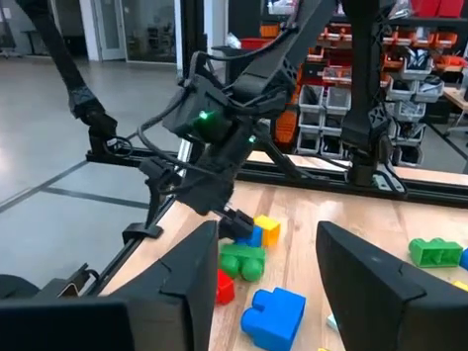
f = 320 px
Prompt: Forward distance along the gripper's pointing direction, fingertips to the blue block at <271, 320> in inches? Roughly is fine. Say it as you would aloud.
Response: Seven inches

Prompt: Which one, up or down in the camera frame, makes the tool point straight at the blue block at <271, 320>?
Response: Down

Prompt: From the wrist camera, does the blue block at <271, 320> show up left or right of the gripper?
Response: Right

